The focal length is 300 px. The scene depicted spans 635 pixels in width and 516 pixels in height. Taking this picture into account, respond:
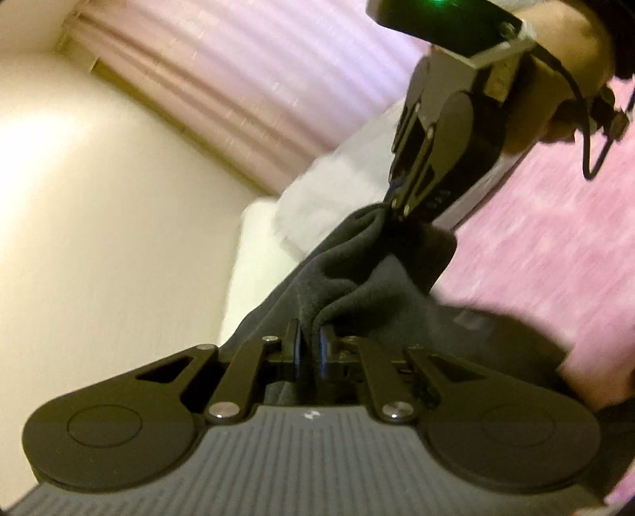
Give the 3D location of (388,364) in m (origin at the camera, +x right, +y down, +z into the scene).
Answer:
(0.023, 0.032, 0.084)

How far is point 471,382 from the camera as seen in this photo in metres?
0.067

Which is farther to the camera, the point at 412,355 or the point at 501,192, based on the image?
the point at 501,192

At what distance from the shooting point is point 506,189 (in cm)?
53.9

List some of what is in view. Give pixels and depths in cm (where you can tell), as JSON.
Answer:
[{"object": "dark grey garment", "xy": [357, 278]}, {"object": "pink bed", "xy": [556, 238], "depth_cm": 39.1}]

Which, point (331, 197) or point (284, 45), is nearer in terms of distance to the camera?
point (331, 197)

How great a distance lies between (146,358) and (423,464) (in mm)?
649

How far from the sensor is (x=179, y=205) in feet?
3.293

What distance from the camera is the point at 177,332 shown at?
0.651m

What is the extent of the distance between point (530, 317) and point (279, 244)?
0.674 m

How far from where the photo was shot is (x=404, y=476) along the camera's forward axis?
41 mm

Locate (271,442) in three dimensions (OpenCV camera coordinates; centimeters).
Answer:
(-0.9, 3.8, 5.2)

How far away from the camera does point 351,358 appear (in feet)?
0.321

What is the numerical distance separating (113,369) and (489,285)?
74.0 centimetres

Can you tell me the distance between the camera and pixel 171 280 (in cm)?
74.5

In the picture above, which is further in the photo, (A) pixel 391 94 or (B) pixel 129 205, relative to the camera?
(A) pixel 391 94

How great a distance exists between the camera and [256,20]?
1.267m

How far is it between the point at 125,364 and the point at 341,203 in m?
0.635
